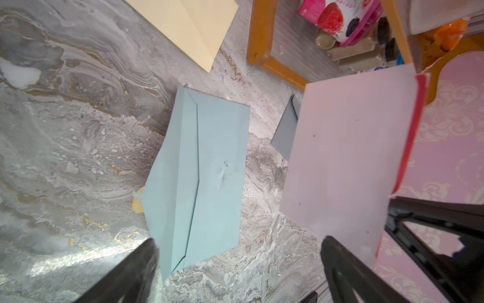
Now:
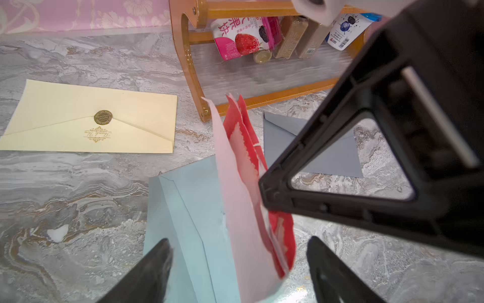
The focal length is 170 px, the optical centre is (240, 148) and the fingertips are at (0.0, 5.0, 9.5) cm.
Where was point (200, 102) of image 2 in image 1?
[265, 42]
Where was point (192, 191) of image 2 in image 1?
[209, 126]
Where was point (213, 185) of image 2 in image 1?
[229, 134]
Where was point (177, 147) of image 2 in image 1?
[214, 70]
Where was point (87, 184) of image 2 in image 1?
[89, 33]
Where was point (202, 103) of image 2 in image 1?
[267, 45]
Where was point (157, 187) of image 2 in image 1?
[180, 102]
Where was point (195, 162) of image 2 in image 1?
[224, 100]
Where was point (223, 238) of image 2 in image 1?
[216, 186]
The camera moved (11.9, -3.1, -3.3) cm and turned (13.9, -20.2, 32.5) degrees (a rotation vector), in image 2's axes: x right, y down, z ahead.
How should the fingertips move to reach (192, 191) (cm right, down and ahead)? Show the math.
In image 1: (209, 126)
Lens distortion: small
With the camera's turn undone = (209, 126) rotated by (-13.9, 20.2, -32.5) degrees = (271, 169)
Disparity in x = 271 - 192 = 79 px
Pixels from centre = 271 - 240 = 31 px
Depth = (focal length * move right - pixels from centre * move ahead) / disparity = (170 * 11.9 - 31 * (-3.3)) / 79 = (2023 - (-102.3)) / 79 = 2125.3 / 79 = 26.9 cm
Right of the camera ~ -7.5 cm
Down from the camera ~ 6.3 cm
From the fingertips = (right, down, depth) - fingertips = (-7.5, 6.3, 26.9) - (0.0, 5.0, 9.5) = (-7.5, 1.3, 17.4) cm
Between the fingers? no
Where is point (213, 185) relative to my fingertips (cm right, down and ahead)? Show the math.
In image 1: (229, 134)
Lens distortion: small
With the camera's turn undone = (229, 134) rotated by (-13.9, 20.2, -32.5) degrees = (293, 165)
Disparity in x = 293 - 213 = 80 px
Pixels from centre = 293 - 240 = 53 px
Depth = (focal length * move right - pixels from centre * move ahead) / disparity = (170 * 11.9 - 53 * (-3.3)) / 80 = (2023 - (-174.9)) / 80 = 2197.9 / 80 = 27.5 cm
Right of the camera ~ -4.3 cm
Down from the camera ~ 5.6 cm
From the fingertips = (right, down, depth) - fingertips = (-4.3, 5.6, 27.5) - (0.0, 5.0, 9.5) = (-4.3, 0.6, 18.0) cm
Between the fingers? no
